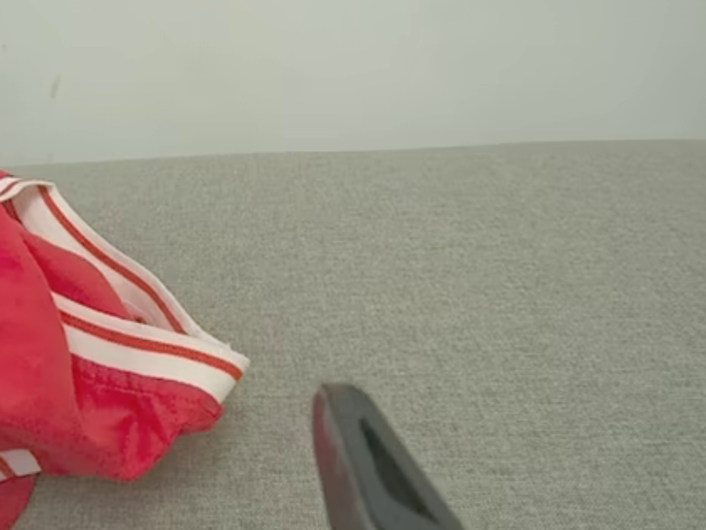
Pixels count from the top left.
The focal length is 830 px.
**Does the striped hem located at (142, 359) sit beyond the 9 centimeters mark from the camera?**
Yep

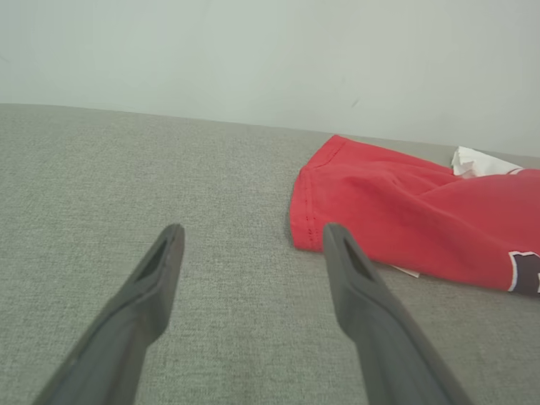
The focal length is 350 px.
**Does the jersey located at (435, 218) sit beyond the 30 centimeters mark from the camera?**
Nope

